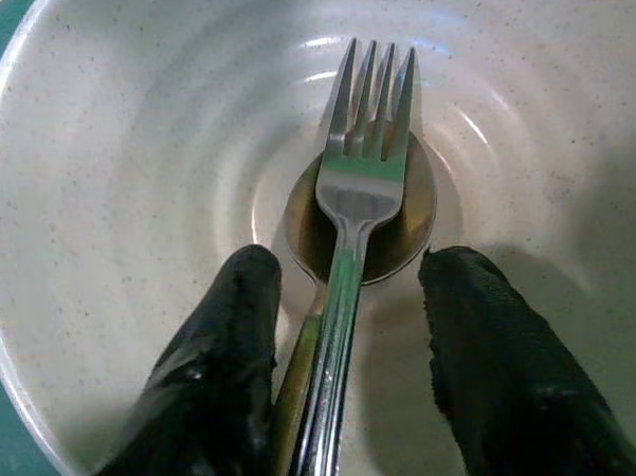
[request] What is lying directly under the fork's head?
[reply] The bowl of a spoon
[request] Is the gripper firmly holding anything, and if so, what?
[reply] No, its fingers look open
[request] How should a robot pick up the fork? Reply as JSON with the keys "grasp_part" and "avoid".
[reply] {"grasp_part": "handle", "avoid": "pressing on the tines"}
[request] Give the depth of the spoon at [406, 209] relative to the camera. Spell it out.
[reply] Twelve centimetres
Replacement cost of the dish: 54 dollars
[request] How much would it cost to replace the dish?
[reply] Replacing the dish would cost 54 dollars.
